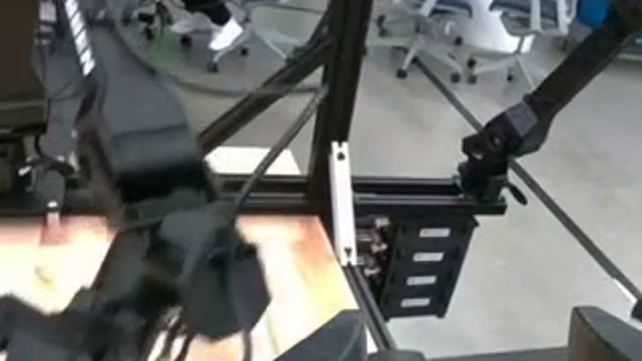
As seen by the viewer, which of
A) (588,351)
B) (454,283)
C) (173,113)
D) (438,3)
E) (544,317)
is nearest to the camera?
(588,351)

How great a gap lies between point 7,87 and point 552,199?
2620mm

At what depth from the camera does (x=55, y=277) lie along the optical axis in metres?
0.685

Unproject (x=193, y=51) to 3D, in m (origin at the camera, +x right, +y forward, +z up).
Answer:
(-0.650, 3.585, 0.671)

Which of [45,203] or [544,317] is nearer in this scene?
[45,203]

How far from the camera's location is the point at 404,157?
299.2cm

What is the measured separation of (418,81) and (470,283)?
6.535 ft

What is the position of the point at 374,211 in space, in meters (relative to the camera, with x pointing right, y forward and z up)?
(0.075, 0.889, -0.043)

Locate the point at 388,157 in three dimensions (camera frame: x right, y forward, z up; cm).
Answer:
(31.2, 296.3, 10.3)

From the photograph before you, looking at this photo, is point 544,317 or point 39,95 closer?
point 39,95

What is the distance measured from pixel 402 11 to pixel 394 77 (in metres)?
0.549

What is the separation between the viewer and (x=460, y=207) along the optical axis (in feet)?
2.980

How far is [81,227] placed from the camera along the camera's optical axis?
0.767 m

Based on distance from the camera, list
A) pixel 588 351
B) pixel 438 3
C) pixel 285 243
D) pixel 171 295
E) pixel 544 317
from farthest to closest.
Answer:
1. pixel 438 3
2. pixel 544 317
3. pixel 285 243
4. pixel 171 295
5. pixel 588 351

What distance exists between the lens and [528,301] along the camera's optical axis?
2174mm

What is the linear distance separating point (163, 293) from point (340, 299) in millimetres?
315

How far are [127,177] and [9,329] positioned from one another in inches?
4.89

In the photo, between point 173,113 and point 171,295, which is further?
point 173,113

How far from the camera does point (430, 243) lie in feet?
3.026

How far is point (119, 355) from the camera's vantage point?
429mm

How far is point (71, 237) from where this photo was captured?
75.0 cm

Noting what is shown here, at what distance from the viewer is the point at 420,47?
4.215m

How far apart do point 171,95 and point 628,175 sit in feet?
10.986
